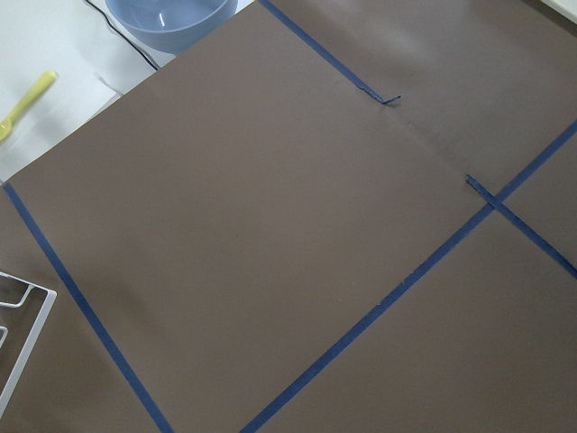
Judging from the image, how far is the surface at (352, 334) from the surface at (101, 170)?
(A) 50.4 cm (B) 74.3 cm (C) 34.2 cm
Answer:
(C) 34.2 cm
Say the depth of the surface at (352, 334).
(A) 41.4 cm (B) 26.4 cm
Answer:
(A) 41.4 cm
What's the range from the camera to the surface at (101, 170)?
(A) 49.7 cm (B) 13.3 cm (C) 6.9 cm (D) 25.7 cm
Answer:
(A) 49.7 cm
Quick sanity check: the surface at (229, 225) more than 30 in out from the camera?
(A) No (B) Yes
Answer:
(A) No
